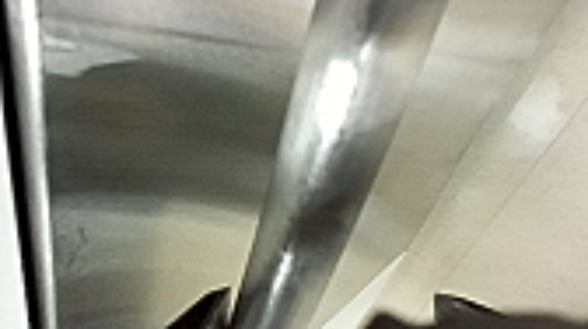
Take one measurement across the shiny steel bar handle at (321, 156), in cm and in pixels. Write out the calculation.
Real size ≈ 2.6 cm
Edge pixels: (281, 141), (372, 177)
Apparent size = √((372 - 281)² + (177 - 141)²) = 98 px
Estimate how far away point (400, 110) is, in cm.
8.8
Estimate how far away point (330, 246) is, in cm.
8.9
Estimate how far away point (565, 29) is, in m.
0.626
